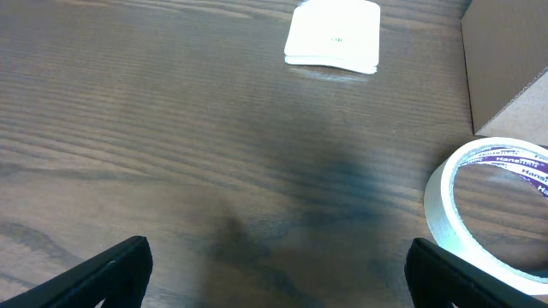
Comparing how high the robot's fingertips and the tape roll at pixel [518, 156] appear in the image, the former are lower.
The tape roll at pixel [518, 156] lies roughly 18.0 cm from the fingertips.
